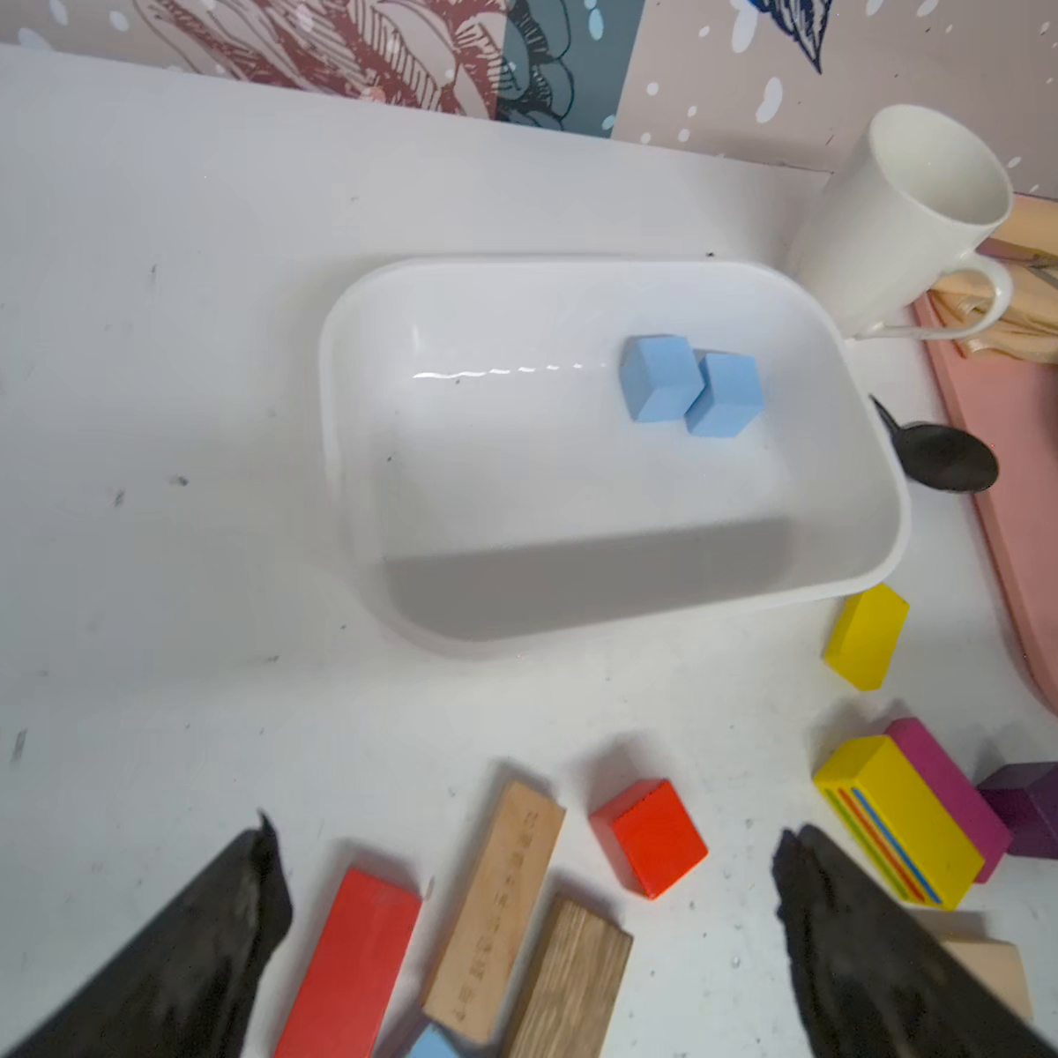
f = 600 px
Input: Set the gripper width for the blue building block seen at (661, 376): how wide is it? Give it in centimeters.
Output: 4.1 centimeters
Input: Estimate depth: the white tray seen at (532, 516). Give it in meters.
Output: 0.291 meters
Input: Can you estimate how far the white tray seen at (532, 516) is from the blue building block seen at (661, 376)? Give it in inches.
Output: 3.7 inches
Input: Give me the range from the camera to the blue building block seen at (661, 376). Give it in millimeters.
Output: 303 millimeters
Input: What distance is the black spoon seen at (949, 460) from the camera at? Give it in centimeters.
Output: 34.0 centimeters
